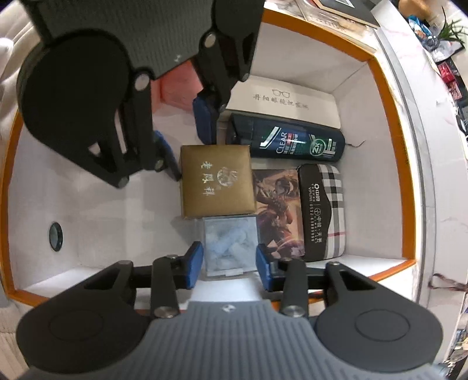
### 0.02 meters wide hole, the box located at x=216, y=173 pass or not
no

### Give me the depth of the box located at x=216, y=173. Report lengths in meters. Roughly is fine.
about 0.14 meters

